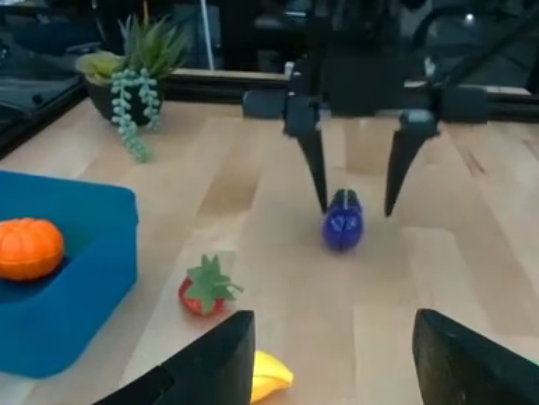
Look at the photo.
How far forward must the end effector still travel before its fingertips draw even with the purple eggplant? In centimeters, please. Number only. 25.2
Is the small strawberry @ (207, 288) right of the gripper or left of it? left
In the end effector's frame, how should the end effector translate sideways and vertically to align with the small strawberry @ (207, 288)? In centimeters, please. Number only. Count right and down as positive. (-6.5, 6.7)
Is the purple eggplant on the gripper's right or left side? right
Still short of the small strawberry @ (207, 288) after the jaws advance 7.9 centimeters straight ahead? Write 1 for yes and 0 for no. 1
